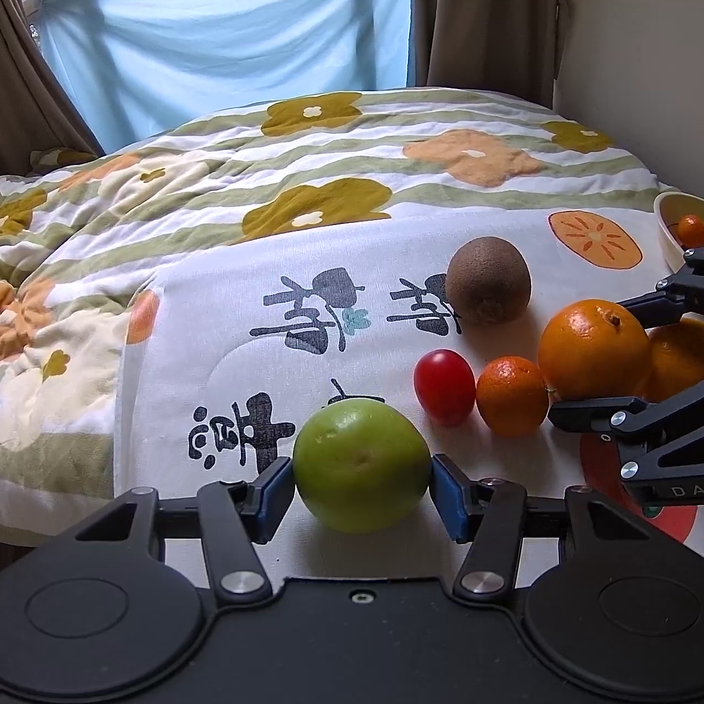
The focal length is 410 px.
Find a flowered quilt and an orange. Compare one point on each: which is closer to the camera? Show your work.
Flowered quilt: pixel (43, 266), depth: about 62.8 cm
Orange: pixel (510, 386), depth: about 16.5 cm
Comparison: 16.5 < 62.8
Answer: orange
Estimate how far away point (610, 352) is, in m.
0.158
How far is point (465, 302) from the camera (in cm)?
20.9
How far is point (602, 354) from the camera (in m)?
0.159
